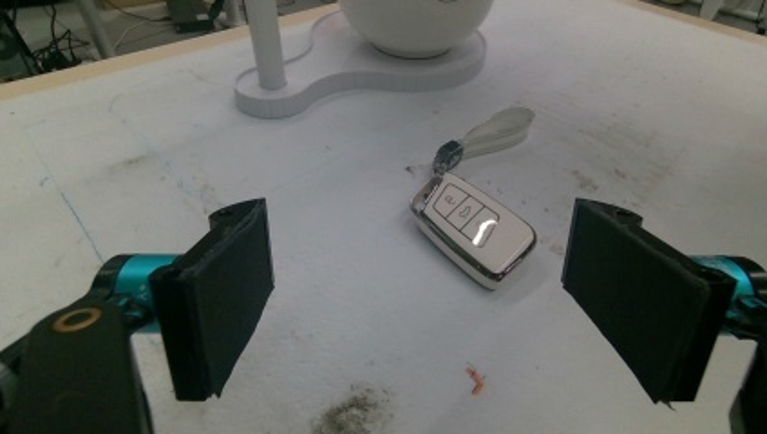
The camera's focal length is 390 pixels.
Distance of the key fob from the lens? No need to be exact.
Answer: around 199 mm
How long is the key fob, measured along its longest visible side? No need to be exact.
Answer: around 64 mm
